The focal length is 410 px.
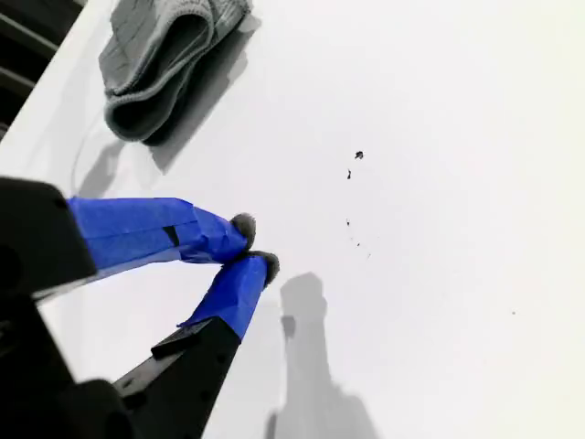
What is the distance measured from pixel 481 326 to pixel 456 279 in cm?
1.4

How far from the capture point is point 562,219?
107mm

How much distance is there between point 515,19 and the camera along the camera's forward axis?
13.1 centimetres

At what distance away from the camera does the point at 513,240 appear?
4.44 inches

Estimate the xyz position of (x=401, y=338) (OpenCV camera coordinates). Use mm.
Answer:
(31, 36, 123)

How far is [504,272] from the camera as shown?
0.112 meters

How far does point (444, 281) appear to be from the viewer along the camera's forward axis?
120mm

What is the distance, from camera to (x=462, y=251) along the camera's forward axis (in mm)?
120

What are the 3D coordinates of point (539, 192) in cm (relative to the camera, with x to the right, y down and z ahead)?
(6.6, -0.7, 11.2)

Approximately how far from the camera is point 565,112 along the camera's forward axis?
114mm

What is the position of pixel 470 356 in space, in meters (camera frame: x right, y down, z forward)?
(0.047, 0.037, 0.111)

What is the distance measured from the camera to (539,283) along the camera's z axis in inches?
4.19

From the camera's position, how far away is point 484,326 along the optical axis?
111 millimetres
